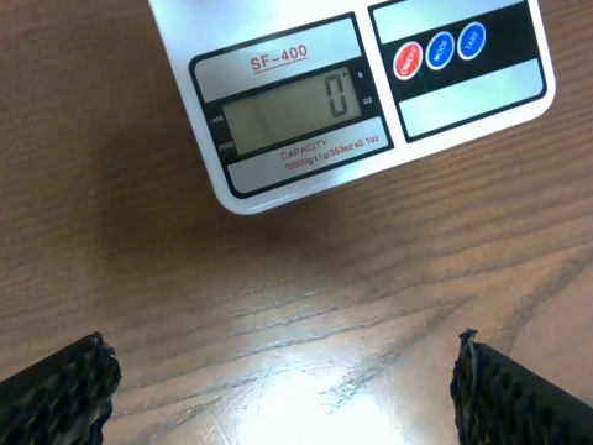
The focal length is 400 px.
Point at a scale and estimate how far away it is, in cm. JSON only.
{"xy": [339, 87], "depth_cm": 15.7}
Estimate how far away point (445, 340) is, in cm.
17.6
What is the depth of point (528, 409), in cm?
7.5
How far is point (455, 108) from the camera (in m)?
0.164
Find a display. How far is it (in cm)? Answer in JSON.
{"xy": [311, 104], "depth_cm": 15.6}
